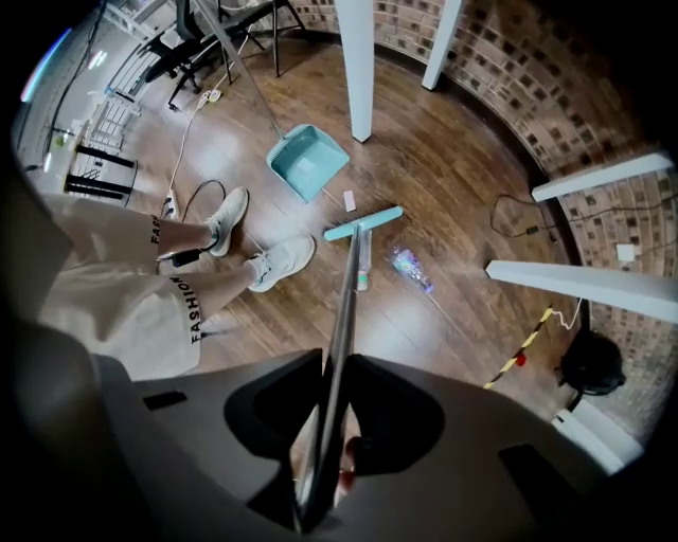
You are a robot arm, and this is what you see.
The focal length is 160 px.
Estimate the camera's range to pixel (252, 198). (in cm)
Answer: Roughly 57.9 centimeters.
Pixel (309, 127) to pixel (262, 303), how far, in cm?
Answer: Roughly 70.4 centimeters.
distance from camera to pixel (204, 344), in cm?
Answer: Roughly 67.6 centimeters.
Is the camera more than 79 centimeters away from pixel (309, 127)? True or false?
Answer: False.
